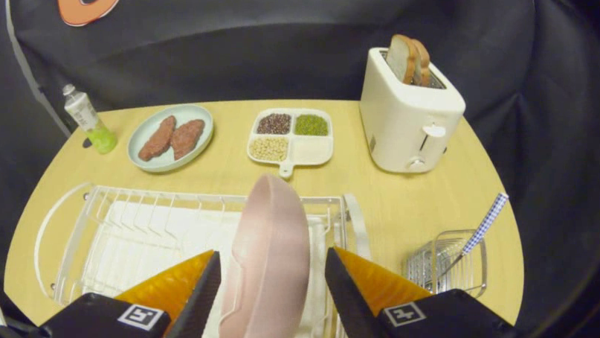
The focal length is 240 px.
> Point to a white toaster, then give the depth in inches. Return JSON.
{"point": [410, 114], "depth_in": 12}
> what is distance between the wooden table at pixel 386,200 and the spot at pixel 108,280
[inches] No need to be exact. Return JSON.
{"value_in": 19}
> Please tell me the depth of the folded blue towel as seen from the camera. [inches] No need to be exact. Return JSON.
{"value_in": null}
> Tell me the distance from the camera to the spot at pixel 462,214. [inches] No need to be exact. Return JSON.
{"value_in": 13}
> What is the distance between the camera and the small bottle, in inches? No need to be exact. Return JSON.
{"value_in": 14}
